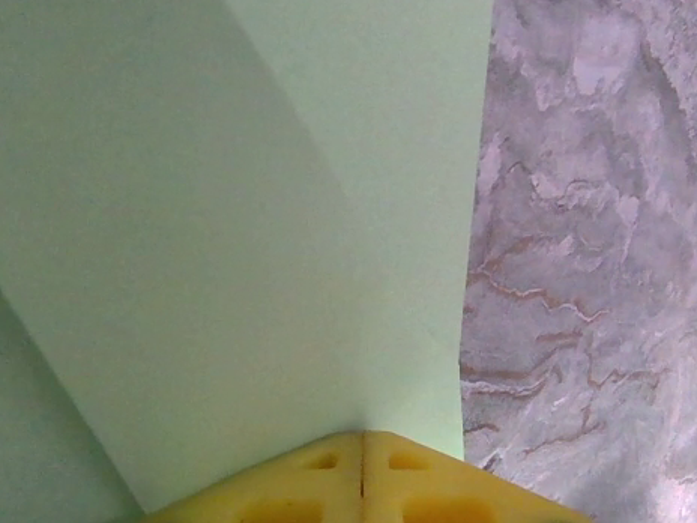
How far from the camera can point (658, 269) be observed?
16.4 cm

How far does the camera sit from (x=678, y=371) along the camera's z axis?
0.21m

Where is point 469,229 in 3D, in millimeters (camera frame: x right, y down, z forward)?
(20, -5, 96)

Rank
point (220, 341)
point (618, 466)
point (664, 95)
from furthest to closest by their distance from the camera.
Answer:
point (618, 466), point (664, 95), point (220, 341)

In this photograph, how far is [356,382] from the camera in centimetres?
8.8

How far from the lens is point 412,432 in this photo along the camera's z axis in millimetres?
103

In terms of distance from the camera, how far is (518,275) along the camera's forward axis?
11.2 centimetres

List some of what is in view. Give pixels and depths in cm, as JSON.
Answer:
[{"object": "paper", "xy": [238, 184], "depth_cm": 6.4}]

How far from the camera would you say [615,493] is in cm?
20.3

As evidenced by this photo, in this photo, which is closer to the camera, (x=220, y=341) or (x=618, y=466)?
(x=220, y=341)

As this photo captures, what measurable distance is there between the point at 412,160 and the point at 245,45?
3.0 cm

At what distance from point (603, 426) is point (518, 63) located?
12.3 cm

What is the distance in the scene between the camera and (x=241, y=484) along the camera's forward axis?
0.07 meters

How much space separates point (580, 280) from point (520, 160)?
1.74 inches

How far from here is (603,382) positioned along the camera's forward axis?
16.1 centimetres

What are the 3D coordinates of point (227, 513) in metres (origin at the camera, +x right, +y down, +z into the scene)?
(-0.014, 0.029, 0.068)
